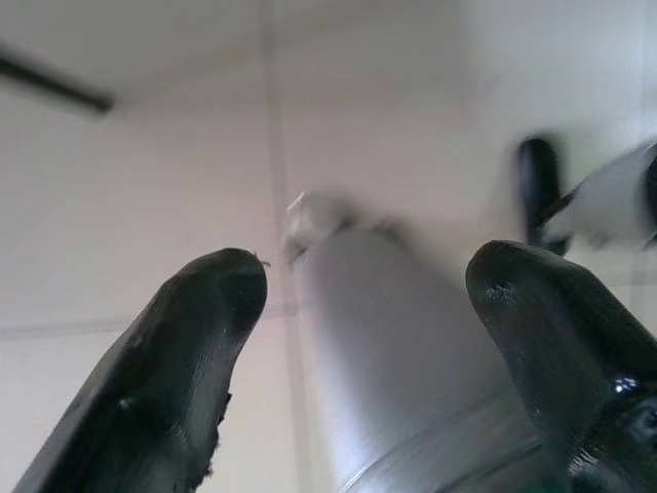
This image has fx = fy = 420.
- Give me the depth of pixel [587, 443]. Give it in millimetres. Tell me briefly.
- The distance from the camera to pixel [587, 443] is 63 mm.
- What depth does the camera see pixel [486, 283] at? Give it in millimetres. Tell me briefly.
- In camera coordinates, pixel [486, 283] has a depth of 90 mm.
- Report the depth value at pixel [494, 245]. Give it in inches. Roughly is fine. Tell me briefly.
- The camera is separated from pixel [494, 245] by 4 in.
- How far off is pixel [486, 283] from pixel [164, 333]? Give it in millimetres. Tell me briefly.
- Pixel [486, 283] lies at a distance from pixel [164, 333] of about 64 mm.
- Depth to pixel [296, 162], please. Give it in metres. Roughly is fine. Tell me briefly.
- From the viewpoint of this photo, pixel [296, 162] is 0.64 m away.
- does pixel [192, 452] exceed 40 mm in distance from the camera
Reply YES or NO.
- YES
